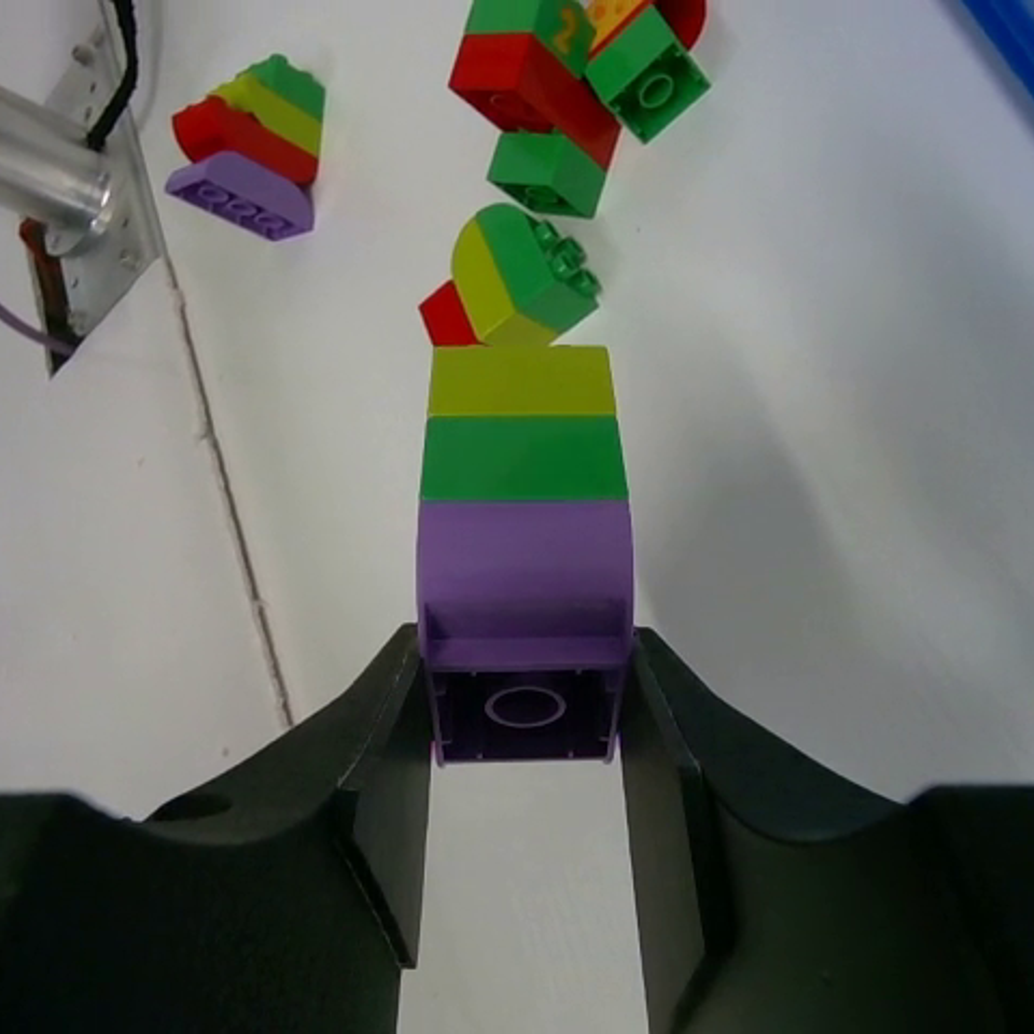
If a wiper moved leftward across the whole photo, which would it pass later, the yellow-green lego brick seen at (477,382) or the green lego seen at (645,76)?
The yellow-green lego brick
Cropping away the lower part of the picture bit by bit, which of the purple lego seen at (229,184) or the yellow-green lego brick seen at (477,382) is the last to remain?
The purple lego
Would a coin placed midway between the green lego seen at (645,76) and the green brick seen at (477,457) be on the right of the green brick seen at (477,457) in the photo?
Yes
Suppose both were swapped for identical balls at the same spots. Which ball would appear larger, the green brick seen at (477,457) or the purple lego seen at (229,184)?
The green brick
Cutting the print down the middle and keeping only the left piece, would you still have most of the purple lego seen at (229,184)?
Yes
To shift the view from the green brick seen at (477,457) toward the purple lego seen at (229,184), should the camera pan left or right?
Left
